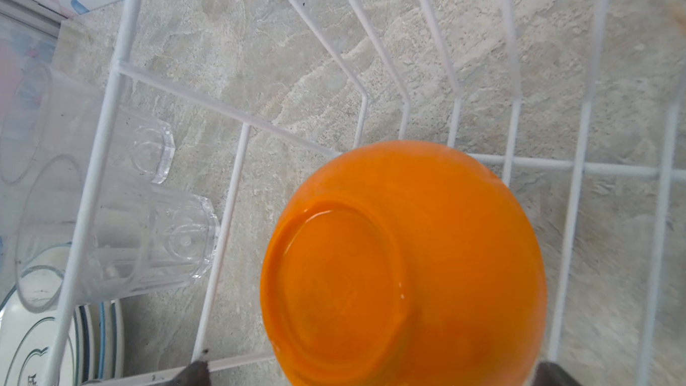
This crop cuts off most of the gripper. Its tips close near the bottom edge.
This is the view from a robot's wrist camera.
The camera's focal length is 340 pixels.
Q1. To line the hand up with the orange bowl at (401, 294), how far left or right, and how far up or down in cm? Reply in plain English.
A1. The offset is 0.9 centimetres right and 2.0 centimetres up.

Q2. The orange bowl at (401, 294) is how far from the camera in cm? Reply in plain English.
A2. Approximately 9.4 centimetres.

